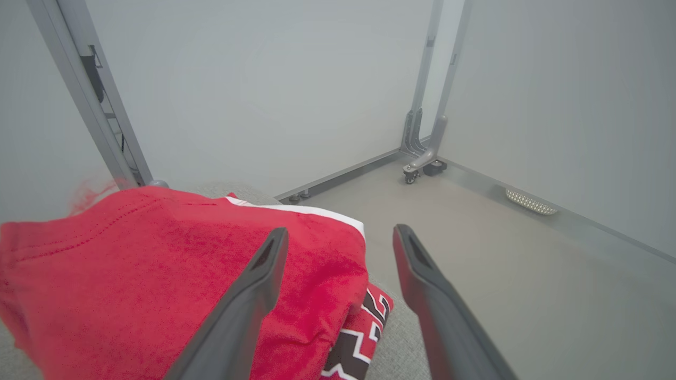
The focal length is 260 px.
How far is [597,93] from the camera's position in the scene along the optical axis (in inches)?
24.49

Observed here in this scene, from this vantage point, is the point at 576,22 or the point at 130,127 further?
the point at 576,22

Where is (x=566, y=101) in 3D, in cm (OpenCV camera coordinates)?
(58.4, -22.8, 67.5)

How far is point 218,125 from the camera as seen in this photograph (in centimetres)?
62.2

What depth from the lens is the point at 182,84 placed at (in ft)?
1.80

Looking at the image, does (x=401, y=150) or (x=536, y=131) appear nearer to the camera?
(x=536, y=131)

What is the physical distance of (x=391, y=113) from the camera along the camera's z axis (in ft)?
3.31

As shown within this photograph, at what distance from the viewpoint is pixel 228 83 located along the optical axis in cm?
60.3

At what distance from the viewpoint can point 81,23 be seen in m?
0.42

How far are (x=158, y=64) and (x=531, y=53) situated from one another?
35.08 inches

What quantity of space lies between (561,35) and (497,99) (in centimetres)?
20.3

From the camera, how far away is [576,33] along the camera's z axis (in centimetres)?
62.3

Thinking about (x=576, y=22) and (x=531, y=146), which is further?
(x=531, y=146)

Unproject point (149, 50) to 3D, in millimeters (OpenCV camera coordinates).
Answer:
(-349, -258, 494)

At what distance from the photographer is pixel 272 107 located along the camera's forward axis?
0.69m

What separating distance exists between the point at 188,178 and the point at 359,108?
0.56 m

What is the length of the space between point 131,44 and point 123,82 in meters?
0.07

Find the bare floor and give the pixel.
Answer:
[502,253]
